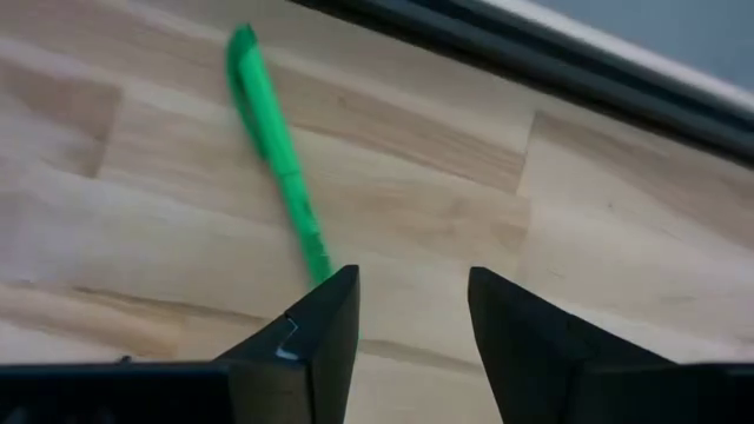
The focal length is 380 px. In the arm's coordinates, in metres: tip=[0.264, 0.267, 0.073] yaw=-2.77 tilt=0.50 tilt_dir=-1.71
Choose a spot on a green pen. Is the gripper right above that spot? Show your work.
Green pen: at (252, 90)
Going straight down, the gripper lands at: (361, 269)
Offset right in the picture ≈ -0.051 m
Offset up in the picture ≈ 0.080 m
Picture right, in the arm's axes = (cos(yaw), sin(yaw)) = (cos(-2.77), sin(-2.77)) = (-0.932, -0.363)
Picture up, in the arm's axes = (-sin(yaw), cos(yaw)) = (0.363, -0.932)
Move = offset right × picture right + offset up × picture up = -0.051 × (-0.932, -0.363) + 0.080 × (0.363, -0.932) = (0.077, -0.056) m
Target = tip + move = (0.264, 0.267) + (0.077, -0.056) = (0.341, 0.211) m
Length of the move = √(0.077² + (-0.056)²) = 0.095 m
Lined up (within 0.02 m)? 0.095 ≥ 0.02, so no
